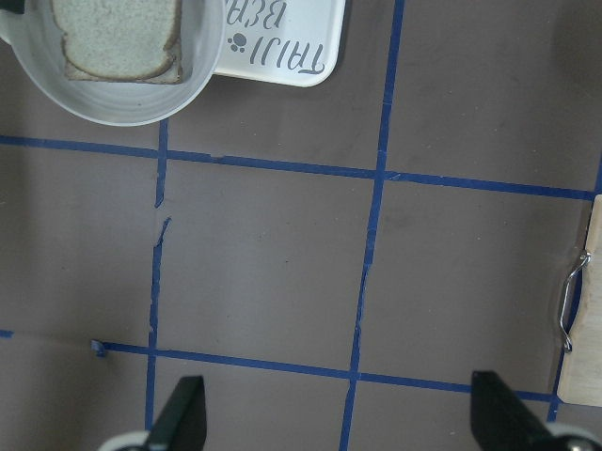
what's the in-plane offset to the plate located at (x=122, y=108) from the tool tip's line Left 7.3 inches; up 5.8 inches.
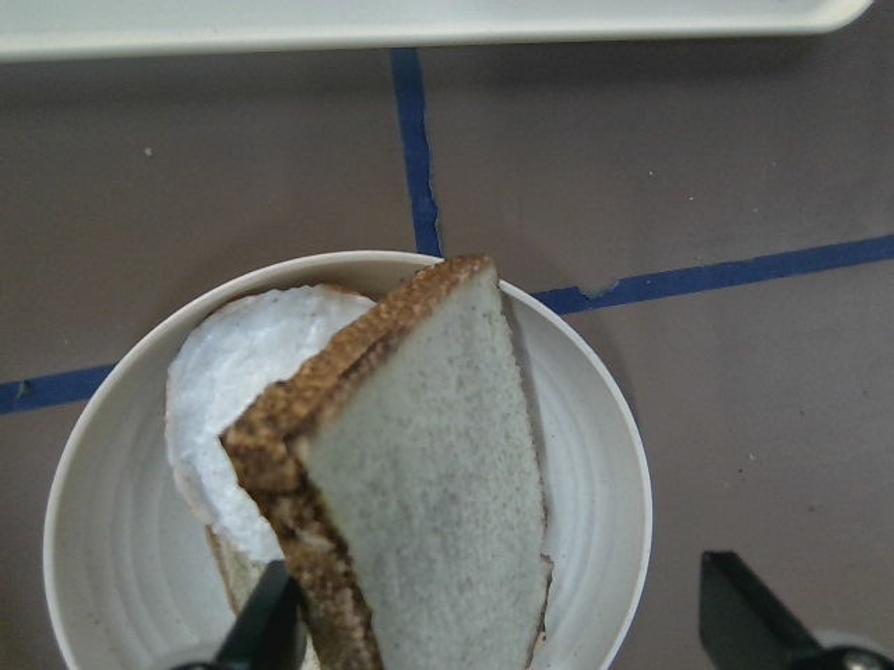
what's the in-plane offset to the bread located at (x=418, y=489) from the tool tip's line Left 0.8 inches; up 0.9 inches.
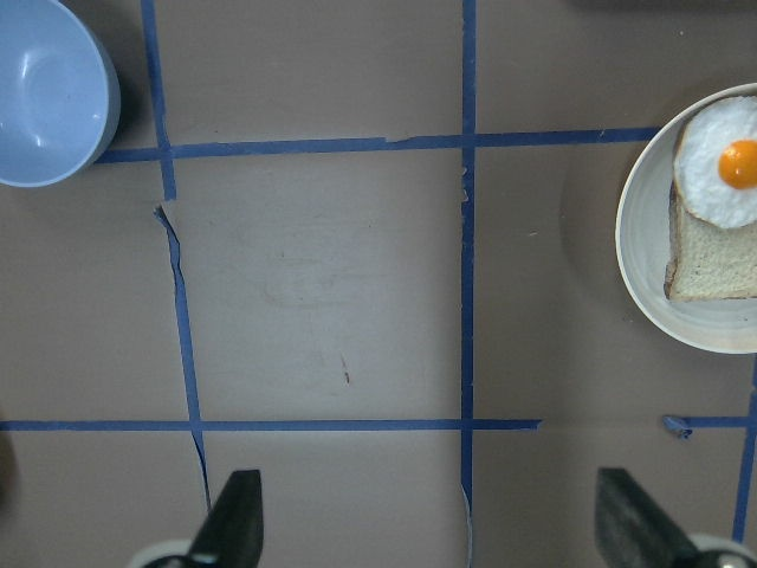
what's the in-plane offset to the squarer slice from the tool tip's line Right 9.6 inches; up 2.0 inches.
